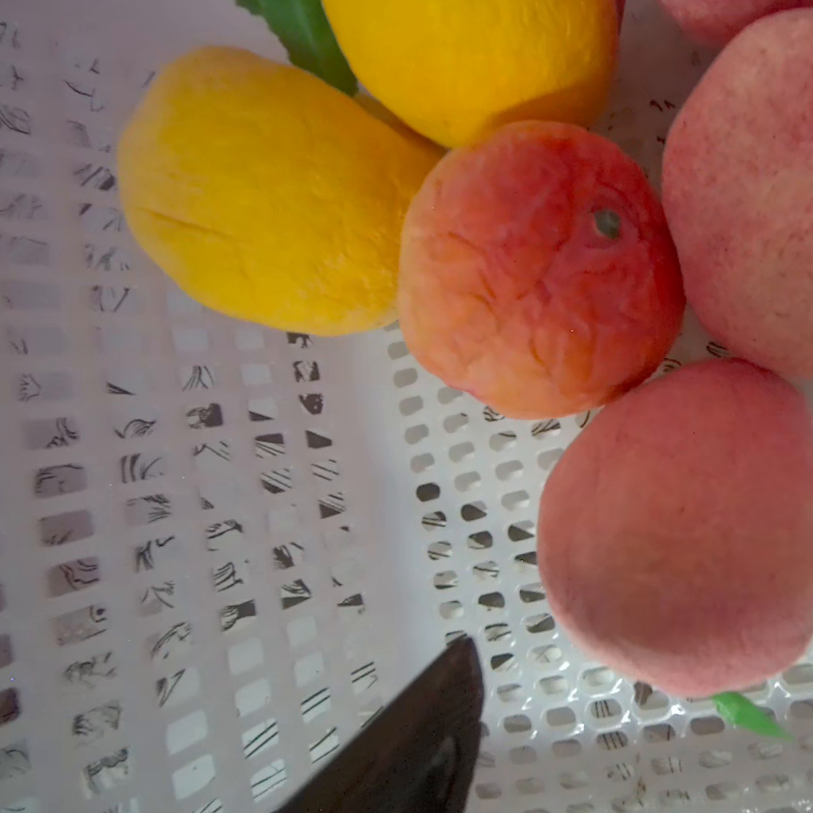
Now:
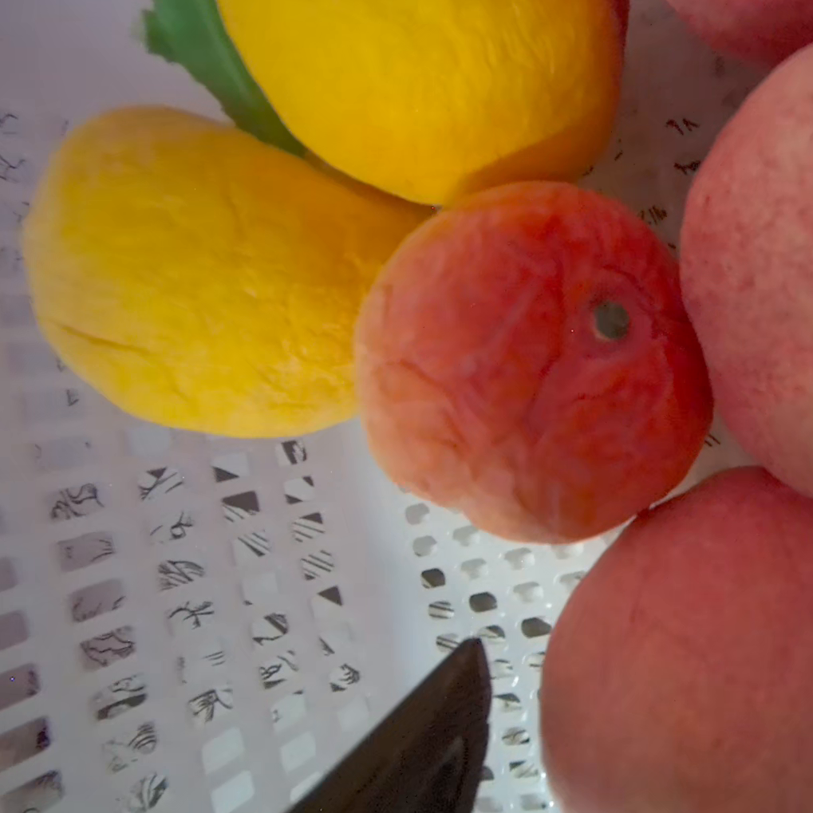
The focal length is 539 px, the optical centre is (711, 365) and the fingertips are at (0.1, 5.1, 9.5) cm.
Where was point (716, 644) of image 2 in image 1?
[682, 448]
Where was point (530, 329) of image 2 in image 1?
[548, 213]
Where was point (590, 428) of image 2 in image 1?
[590, 295]
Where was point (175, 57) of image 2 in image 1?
[259, 11]
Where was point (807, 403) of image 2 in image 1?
[752, 262]
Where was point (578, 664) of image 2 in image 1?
[572, 478]
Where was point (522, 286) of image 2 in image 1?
[543, 181]
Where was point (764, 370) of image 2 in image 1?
[722, 245]
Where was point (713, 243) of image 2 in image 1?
[688, 154]
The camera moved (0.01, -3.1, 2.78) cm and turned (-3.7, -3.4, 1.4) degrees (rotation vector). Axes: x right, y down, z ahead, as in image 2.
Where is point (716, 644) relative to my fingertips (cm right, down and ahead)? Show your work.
In image 1: (682, 448)
Lens distortion: small
Without the rotation = (682, 448) rotated by (3.7, 3.4, -1.4) degrees = (716, 413)
Shift in y = 413 - 644 = -231 px
Pixels from centre = 413 - 365 = 48 px
Depth = (focal length × move down - pixels from centre × move ahead) / shift = (539 × (-3.1) - 48 × 2.78) / (-231) = (-1670.9 - 133.44) / (-231) = -1804.34 / (-231) = 7.8 cm
Right of the camera ≈ 0.1 cm
Down from the camera ≈ 3.8 cm
From the fingertips = (right, down, depth) - fingertips = (0.1, 3.8, 7.8) - (0.1, 5.1, 9.5) = (0.0, -1.3, -1.7) cm
Would the fingertips close on that exact spot? no
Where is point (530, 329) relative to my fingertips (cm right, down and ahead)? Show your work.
In image 1: (548, 213)
Lens distortion: small
Without the rotation = (548, 213) rotated by (3.7, 3.4, -1.4) degrees = (575, 181)
Shift in y = 181 - 329 = -148 px
Pixels from centre = 181 - 365 = -184 px
Depth = (focal length × move down - pixels from centre × move ahead) / shift = (539 × (-3.1) - (-184) × 2.78) / (-148) = (-1670.9 - (-511.52)) / (-148) = -1159.38 / (-148) = 7.8 cm
Right of the camera = (x - centre x) × depth / focal length = (530 - 711) × 7.8 / 539 = -2.6 cm
Down from the camera = (y - centre y) × depth / focal length = (329 - 365) × 7.8 / 539 = -0.5 cm
From the fingertips = (right, down, depth) - fingertips = (-2.6, -0.5, 7.8) - (0.1, 5.1, 9.5) = (-2.7, -5.6, -1.7) cm
Would the fingertips close on that exact spot? no
